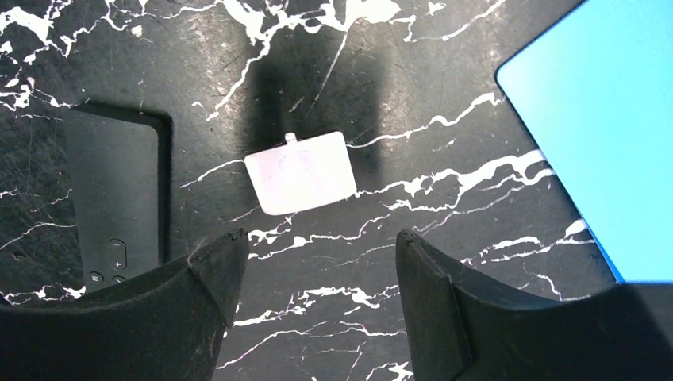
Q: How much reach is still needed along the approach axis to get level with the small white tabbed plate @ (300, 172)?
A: 35 millimeters
